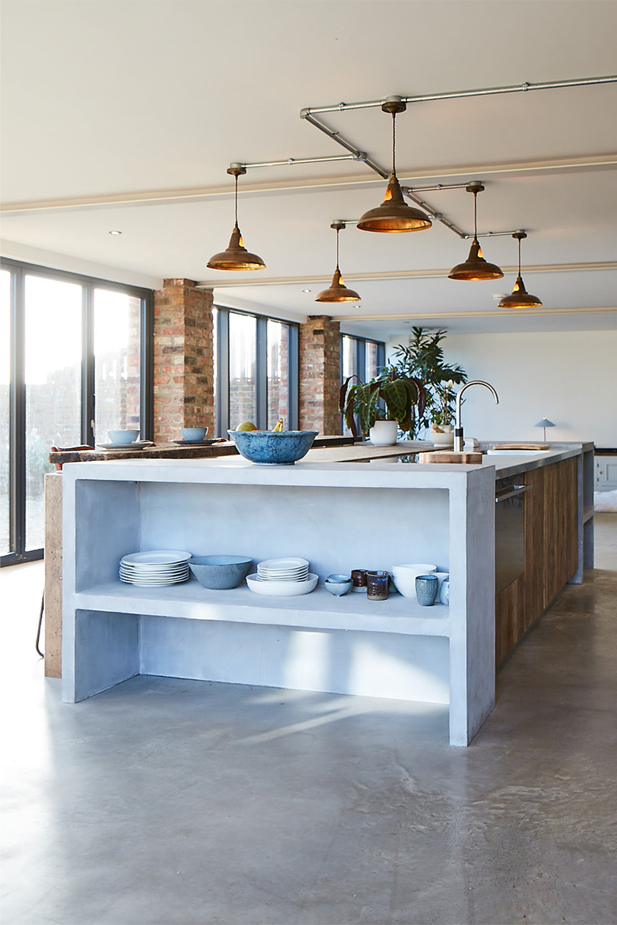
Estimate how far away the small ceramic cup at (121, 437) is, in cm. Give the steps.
Edge pixels: (108, 436), (139, 434)
True span ~ 15.6 cm
Span in pixels = sqrt((139 - 108)**2 + (436 - 434)**2) = 31 px
Focal length ~ 860 px
Depth = focal length * true span / span in pixels = 860 * 15.6 / 31 = 432.8 cm
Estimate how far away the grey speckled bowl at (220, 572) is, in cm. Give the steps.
Edge pixels: (188, 561), (252, 561)
True span ~ 23.2 cm
Span in pixels = 252 - 188 = 64 px
Depth = focal length * true span / span in pixels = 860 * 23.2 / 64 = 311.8 cm
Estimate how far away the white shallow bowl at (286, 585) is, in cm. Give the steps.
Edge pixels: (247, 584), (317, 584)
True span ~ 24.5 cm
Span in pixels = 317 - 247 = 70 px
Depth = focal length * true span / span in pixels = 860 * 24.5 / 70 = 301.0 cm
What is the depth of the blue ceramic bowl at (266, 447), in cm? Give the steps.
Edge pixels: (227, 433), (316, 433)
True span ~ 31.4 cm
Span in pixels = 316 - 227 = 89 px
Depth = focal length * true span / span in pixels = 860 * 31.4 / 89 = 303.4 cm
